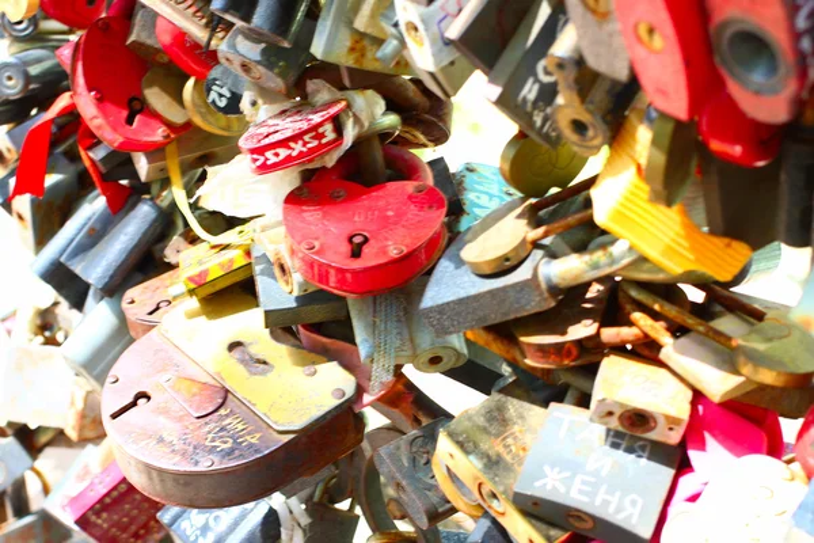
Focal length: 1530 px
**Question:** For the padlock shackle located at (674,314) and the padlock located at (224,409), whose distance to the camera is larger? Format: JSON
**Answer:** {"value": "padlock"}

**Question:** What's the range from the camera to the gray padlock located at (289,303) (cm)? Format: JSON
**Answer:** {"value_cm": 58.6}

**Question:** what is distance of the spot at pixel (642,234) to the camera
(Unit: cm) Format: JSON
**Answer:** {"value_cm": 46.0}

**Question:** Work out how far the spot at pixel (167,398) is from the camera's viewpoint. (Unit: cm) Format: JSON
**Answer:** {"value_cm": 61.3}

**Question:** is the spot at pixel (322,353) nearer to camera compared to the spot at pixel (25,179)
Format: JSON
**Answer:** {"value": true}

